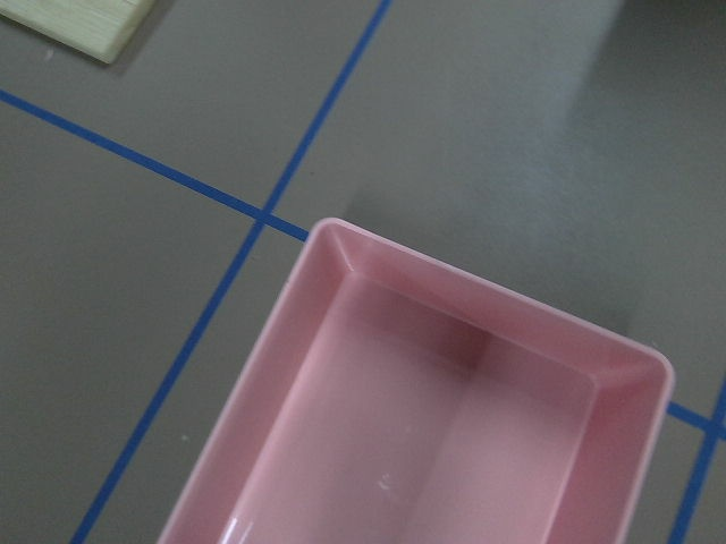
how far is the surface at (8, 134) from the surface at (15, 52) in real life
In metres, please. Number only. 0.099
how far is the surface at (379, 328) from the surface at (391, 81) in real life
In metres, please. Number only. 0.240
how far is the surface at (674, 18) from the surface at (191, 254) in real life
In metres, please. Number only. 0.502
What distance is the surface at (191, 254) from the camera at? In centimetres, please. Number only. 48.0
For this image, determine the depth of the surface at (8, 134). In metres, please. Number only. 0.534
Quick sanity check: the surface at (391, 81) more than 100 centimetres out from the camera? No.
